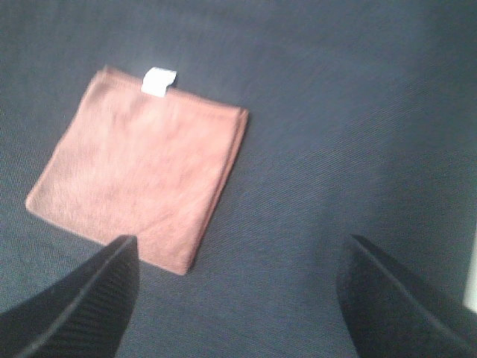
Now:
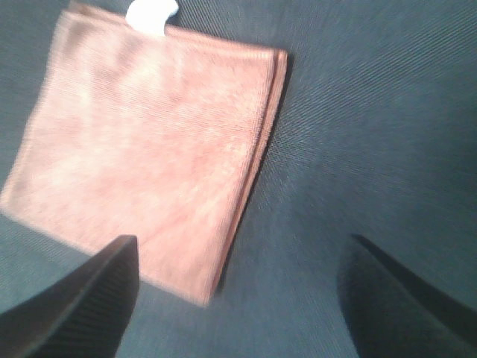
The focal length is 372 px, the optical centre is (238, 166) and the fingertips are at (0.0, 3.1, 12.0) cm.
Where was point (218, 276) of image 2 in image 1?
[194, 253]
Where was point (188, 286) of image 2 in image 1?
[172, 260]
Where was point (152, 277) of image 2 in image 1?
[144, 255]
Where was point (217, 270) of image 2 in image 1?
[193, 248]
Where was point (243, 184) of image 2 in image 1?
[214, 192]
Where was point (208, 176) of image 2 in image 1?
[190, 187]
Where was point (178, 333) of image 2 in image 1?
[159, 298]
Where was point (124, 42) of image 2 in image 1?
[136, 97]
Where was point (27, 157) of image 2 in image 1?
[50, 170]
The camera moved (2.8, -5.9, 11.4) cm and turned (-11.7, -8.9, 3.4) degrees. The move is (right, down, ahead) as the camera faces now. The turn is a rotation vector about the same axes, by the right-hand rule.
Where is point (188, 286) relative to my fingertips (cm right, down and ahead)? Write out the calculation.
Match in image 1: (172, 260)
Lens distortion: small
Without the rotation = (172, 260) rotated by (11.7, 8.9, -3.4) degrees = (235, 183)
Disparity in y = 183 - 286 = -103 px
Pixels from centre = 183 - 166 = 17 px
Depth = (focal length × move down - pixels from centre × move ahead) / disparity = (372 × (-5.9) - 17 × 11.4) / (-103) = (-2194.8 - 193.8) / (-103) = -2388.6 / (-103) = 23.2 cm
Right of the camera = (x - centre x) × depth / focal length = (188 - 238) × 23.2 / 372 = -3.1 cm
Down from the camera = (y - centre y) × depth / focal length = (286 - 166) × 23.2 / 372 = 7.5 cm
From the fingertips = (right, down, depth) - fingertips = (-3.1, 7.5, 23.2) - (0.0, 3.1, 12.0) = (-3.1, 4.4, 11.2) cm
Would closing now pinch that exact spot? no
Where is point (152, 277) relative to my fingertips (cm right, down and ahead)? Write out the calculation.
Match in image 1: (144, 255)
Lens distortion: small
Without the rotation = (144, 255) rotated by (11.7, 8.9, -3.4) degrees = (208, 179)
Disparity in y = 179 - 277 = -98 px
Pixels from centre = 179 - 166 = 13 px
Depth = (focal length × move down - pixels from centre × move ahead) / disparity = (372 × (-5.9) - 13 × 11.4) / (-98) = (-2194.8 - 148.2) / (-98) = -2343 / (-98) = 23.9 cm
Right of the camera = (x - centre x) × depth / focal length = (152 - 238) × 23.9 / 372 = -5.5 cm
Down from the camera = (y - centre y) × depth / focal length = (277 - 166) × 23.9 / 372 = 7.1 cm
From the fingertips = (right, down, depth) - fingertips = (-5.5, 7.1, 23.9) - (0.0, 3.1, 12.0) = (-5.5, 4.0, 11.9) cm
Would closing now pinch that exact spot? no
